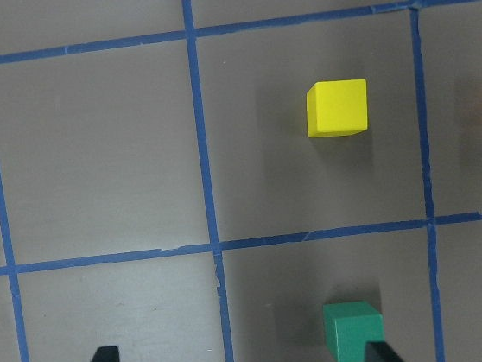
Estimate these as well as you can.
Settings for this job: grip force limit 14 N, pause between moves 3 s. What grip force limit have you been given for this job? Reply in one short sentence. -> My grip force limit is 14 N.
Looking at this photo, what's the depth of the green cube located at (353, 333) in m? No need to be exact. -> It's roughly 0.41 m from the lens.
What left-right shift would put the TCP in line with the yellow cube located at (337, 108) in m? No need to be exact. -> Roughly 0.11 m right for the yellow cube located at (337, 108).
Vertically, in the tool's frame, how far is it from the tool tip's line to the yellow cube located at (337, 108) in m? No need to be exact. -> Target offset 0.13 m up.
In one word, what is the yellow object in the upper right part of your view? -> Cube
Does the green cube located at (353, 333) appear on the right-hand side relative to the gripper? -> Yes
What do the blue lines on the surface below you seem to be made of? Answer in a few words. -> Strips of tape
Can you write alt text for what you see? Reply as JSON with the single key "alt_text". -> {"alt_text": "A yellow cube and a green cube on a grey surface marked with a grid of blue lines"}
